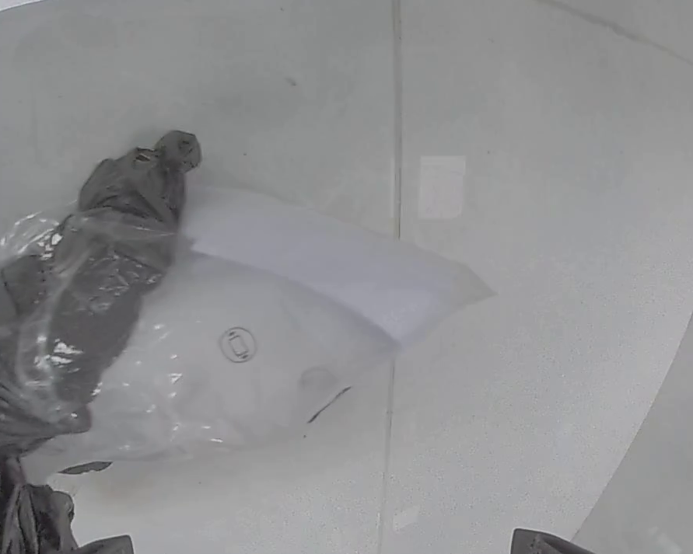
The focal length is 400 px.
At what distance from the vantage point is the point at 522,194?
0.688 feet

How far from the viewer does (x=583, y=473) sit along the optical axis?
46.5cm

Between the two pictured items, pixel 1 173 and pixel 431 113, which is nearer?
pixel 1 173

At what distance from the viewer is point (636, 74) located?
8.88 inches

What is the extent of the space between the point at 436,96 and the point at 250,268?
0.10 meters

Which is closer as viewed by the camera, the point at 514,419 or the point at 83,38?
the point at 83,38

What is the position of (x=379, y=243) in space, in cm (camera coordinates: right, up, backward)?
(1.5, 1.5, -17.8)

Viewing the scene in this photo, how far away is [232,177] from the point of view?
0.457ft

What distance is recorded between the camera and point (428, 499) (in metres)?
0.29

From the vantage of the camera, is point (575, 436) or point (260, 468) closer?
point (260, 468)

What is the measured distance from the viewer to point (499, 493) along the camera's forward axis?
0.35 m

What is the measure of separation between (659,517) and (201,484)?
699 mm

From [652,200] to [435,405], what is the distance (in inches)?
9.59

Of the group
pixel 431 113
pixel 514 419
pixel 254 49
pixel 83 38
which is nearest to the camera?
pixel 83 38

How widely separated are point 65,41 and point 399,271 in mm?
156

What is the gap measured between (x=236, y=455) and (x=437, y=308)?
126mm

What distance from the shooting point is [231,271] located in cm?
14.7

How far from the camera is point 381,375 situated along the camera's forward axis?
0.21m

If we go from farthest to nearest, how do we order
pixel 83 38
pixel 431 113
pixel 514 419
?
pixel 514 419 → pixel 431 113 → pixel 83 38

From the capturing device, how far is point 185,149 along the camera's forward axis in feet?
0.41

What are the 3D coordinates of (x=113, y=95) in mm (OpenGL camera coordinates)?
(-72, 59, -112)

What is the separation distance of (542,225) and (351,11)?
0.16m

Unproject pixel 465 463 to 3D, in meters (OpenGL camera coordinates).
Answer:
(0.097, -0.144, -0.291)
